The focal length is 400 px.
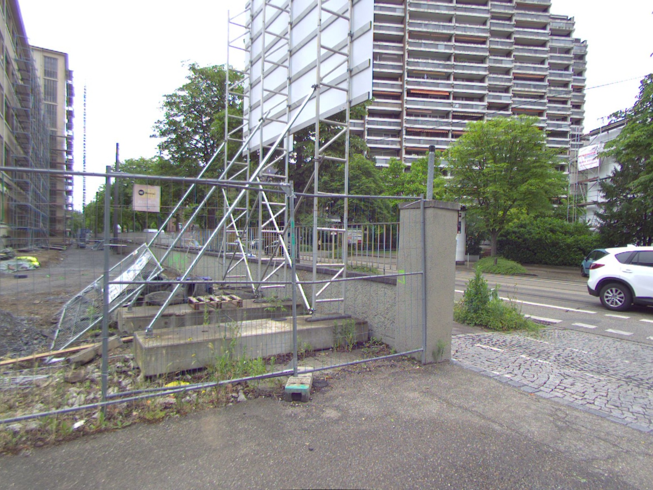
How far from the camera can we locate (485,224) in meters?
28.0

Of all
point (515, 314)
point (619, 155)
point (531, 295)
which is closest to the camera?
point (515, 314)

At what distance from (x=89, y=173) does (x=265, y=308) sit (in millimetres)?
4216

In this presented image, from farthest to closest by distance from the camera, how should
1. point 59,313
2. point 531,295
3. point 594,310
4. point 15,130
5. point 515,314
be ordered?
point 15,130
point 531,295
point 594,310
point 515,314
point 59,313

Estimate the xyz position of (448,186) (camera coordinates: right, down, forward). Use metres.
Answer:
(8.94, -4.09, 29.31)

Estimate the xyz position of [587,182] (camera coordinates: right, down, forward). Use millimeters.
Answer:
(24079, -5534, 36900)

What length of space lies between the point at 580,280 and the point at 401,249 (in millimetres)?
8606

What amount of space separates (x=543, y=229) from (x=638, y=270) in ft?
76.0

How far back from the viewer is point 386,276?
550cm

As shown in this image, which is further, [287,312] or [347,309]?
[287,312]

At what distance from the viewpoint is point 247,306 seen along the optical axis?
22.6 feet

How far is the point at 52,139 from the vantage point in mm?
63276

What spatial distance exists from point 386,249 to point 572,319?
597cm

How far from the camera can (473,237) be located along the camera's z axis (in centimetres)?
3466

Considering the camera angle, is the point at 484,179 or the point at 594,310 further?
the point at 484,179

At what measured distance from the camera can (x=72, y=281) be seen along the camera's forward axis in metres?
13.1

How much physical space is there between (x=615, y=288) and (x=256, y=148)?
9.81 meters

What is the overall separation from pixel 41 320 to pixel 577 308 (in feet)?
39.0

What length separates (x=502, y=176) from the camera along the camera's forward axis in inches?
1033

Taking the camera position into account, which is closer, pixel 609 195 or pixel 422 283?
pixel 422 283

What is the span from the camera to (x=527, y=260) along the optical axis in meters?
30.0

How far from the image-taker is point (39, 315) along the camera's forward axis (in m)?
7.38

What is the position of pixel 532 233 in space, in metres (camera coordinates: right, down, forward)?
(15.33, -0.82, 29.76)
